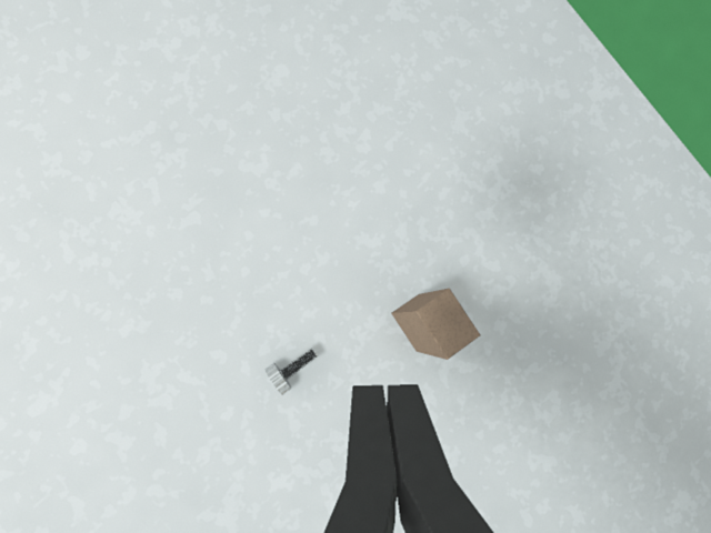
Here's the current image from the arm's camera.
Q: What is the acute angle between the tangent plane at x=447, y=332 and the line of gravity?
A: around 90°
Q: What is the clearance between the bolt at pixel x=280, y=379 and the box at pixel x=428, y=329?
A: around 2 inches
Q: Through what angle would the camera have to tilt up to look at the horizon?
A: around 79°
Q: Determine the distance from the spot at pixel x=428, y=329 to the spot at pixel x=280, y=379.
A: around 4 inches
